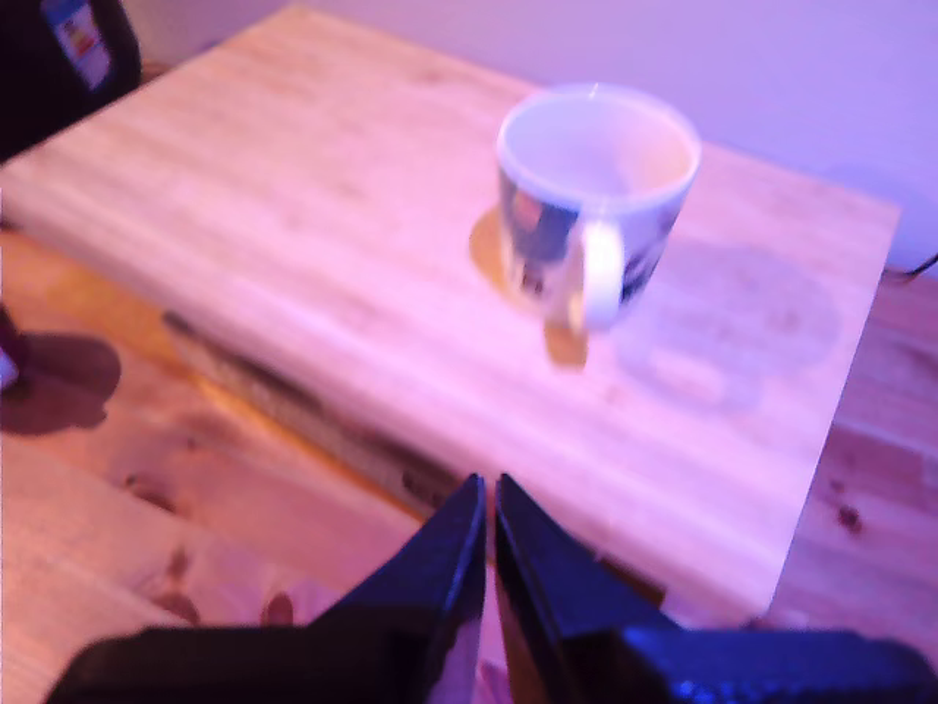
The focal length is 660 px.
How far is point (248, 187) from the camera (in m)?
0.40
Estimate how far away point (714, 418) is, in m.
0.30
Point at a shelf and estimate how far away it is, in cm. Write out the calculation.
Position in the image: (365, 279)
Edge pixels: (31, 152), (830, 421)
Span in the image = √((830 − 31)² + (421 − 152)²) = 843 px
Physical span ≈ 47.6 cm
Distance from the camera = focal length × physical span / span in the image = 660 × 47.6 / 843 = 37.3 cm
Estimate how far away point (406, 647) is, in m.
0.06
